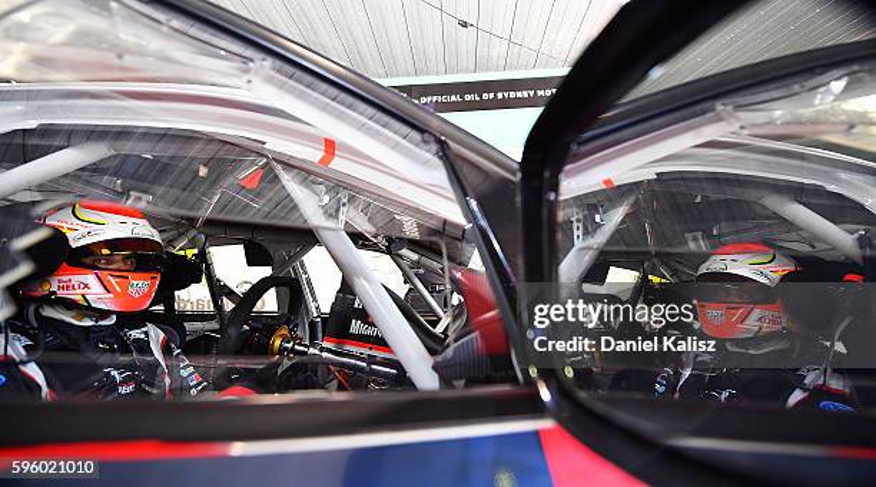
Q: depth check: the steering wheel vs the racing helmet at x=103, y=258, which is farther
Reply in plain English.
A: The steering wheel, it's more distant.
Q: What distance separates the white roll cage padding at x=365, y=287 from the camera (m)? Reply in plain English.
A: Around 1.47 meters.
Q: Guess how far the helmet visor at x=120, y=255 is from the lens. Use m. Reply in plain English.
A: Looks like 1.54 meters.
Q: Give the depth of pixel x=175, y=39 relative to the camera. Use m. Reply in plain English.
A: 0.99 meters or so.
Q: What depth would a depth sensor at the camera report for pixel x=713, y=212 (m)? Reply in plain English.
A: Roughly 1.35 meters.
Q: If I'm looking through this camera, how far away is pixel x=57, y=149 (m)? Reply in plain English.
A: Pixel x=57, y=149 sits about 1.50 meters away.
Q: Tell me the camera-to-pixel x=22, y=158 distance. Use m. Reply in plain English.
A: Its depth is about 1.51 meters.
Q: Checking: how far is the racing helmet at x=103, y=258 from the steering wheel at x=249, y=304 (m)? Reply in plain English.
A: Around 0.61 meters.
